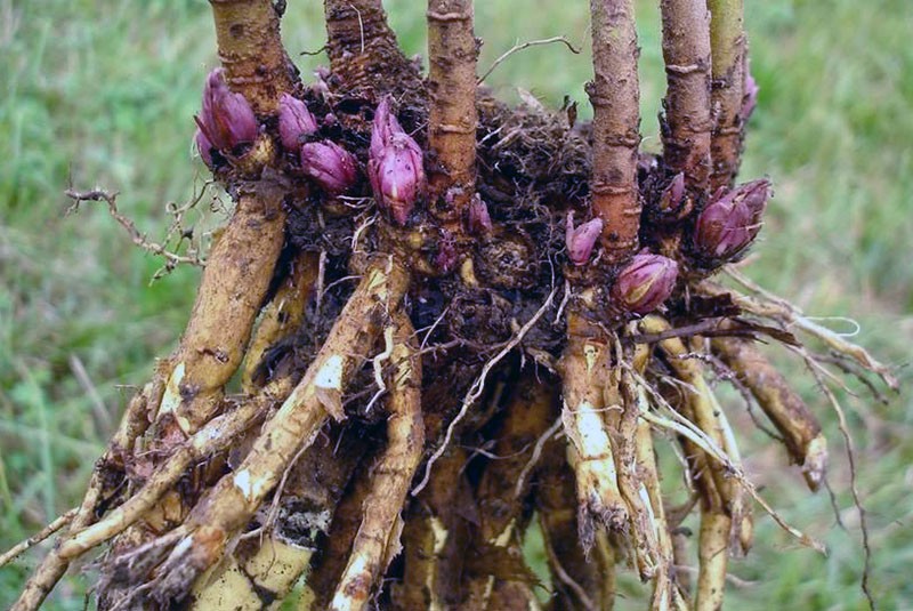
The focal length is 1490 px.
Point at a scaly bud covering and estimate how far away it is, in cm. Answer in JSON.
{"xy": [394, 165], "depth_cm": 42.1}
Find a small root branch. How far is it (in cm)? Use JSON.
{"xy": [778, 406], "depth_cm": 50.5}
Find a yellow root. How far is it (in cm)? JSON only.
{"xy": [284, 429], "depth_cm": 41.3}
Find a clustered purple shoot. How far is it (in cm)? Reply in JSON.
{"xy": [732, 220], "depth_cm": 43.6}
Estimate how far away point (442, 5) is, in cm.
40.9
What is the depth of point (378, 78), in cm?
46.3
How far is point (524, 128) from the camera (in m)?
0.47
